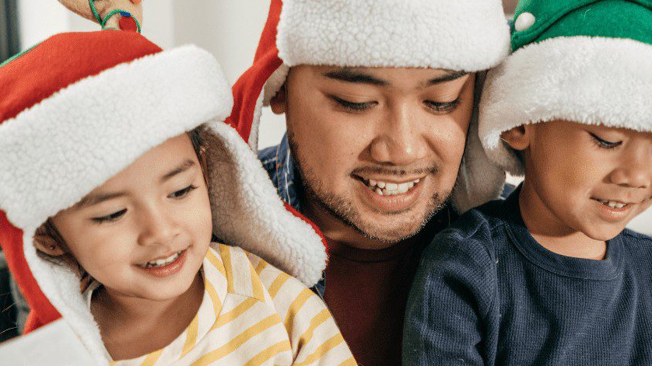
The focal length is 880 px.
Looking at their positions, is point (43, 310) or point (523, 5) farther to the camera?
point (523, 5)

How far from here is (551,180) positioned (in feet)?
2.36

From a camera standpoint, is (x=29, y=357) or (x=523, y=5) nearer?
(x=29, y=357)

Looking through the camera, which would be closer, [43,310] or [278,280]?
[43,310]

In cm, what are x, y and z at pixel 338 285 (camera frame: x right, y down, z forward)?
(1, 10, 85)

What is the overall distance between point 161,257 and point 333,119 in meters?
0.18

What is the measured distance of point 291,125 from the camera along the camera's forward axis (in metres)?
0.78

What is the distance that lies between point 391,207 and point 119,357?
25 centimetres

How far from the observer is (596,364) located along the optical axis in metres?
0.73

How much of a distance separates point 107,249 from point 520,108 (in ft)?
1.09

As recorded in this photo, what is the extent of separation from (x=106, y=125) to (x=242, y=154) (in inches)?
4.7

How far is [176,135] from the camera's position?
67 cm

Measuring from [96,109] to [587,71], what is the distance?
1.20ft

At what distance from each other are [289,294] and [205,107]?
0.18 m

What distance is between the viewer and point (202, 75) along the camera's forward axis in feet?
2.28

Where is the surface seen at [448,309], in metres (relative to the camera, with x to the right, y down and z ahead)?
(0.10, 0.10, 0.71)

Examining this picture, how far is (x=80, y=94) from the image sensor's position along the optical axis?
64cm

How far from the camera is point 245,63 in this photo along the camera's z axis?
1050 mm

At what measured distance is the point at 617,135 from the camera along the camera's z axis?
69 cm

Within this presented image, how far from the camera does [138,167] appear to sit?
2.17 feet

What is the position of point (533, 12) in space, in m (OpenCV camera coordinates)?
(0.18, -0.15, 0.74)
